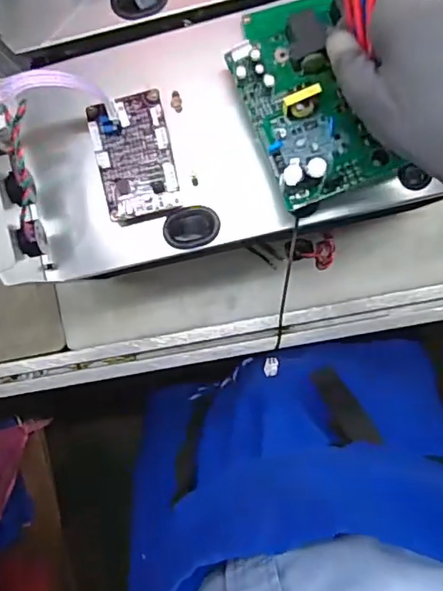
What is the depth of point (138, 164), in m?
0.415
